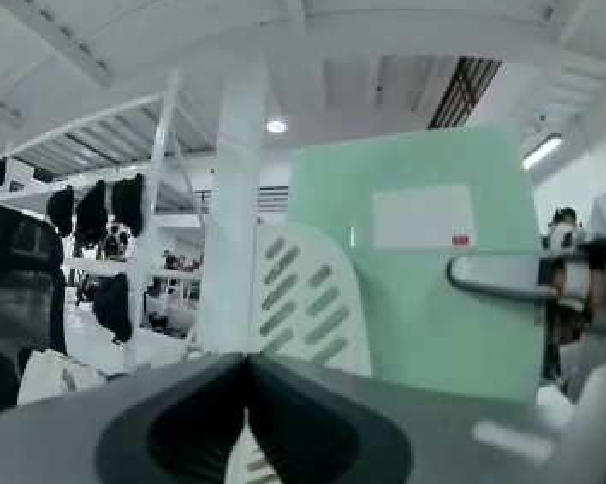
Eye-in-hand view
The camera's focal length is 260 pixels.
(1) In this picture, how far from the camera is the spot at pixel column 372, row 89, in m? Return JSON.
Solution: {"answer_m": 6.22}
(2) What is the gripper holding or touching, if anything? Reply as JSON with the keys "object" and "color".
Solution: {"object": "slotted flat utensil", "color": "white"}
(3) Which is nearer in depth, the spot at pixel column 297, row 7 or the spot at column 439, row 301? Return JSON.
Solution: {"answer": "spot at column 439, row 301"}
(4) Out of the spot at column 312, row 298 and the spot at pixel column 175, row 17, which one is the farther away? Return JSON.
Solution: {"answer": "spot at pixel column 175, row 17"}
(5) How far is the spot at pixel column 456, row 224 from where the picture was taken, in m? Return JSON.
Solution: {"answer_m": 0.22}
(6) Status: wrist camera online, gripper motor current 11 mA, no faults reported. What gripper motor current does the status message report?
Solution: 11 mA
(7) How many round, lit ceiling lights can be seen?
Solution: There is one round, lit ceiling light.
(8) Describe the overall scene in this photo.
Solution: The view looks upward inside a bright, white-painted indoor space with beams and lights overhead. A large pale green panel with a white label stands near the middle, beside a white column. On the left, several dark items hang from a white metal rack.
